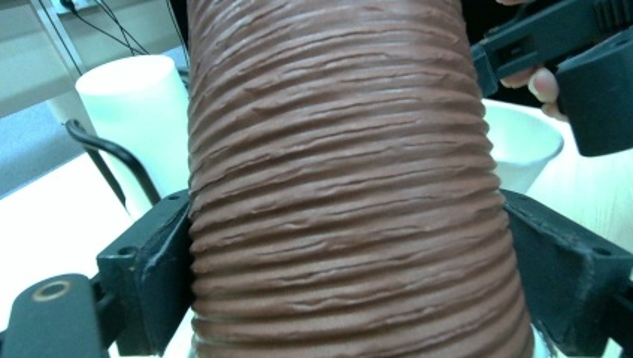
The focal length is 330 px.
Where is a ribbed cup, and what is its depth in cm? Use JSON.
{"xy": [344, 179], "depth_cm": 5.3}
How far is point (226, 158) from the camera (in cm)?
6.0
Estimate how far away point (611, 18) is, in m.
0.126
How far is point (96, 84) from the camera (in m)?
0.177
